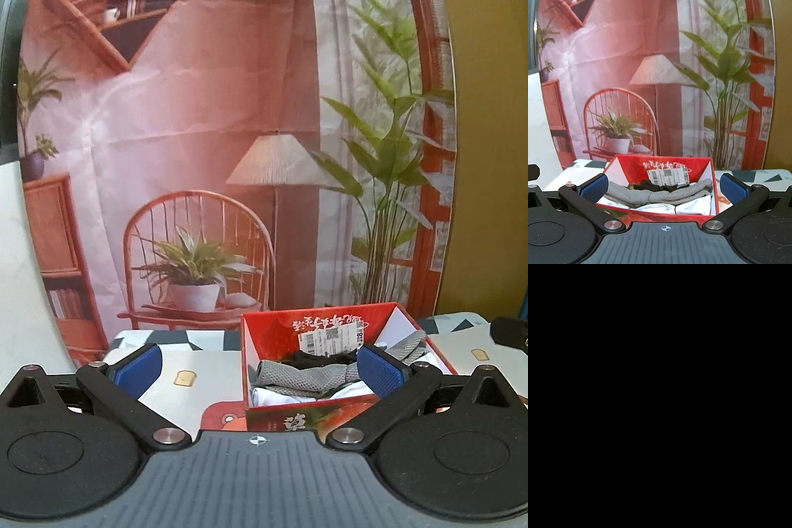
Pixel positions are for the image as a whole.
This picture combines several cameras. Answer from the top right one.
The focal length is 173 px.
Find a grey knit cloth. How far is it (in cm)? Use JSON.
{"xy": [658, 195], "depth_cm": 38.1}
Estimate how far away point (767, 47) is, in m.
0.52
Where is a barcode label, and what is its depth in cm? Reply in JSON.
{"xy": [667, 175], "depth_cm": 53.6}
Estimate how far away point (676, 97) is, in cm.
69.9
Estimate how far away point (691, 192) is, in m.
0.37
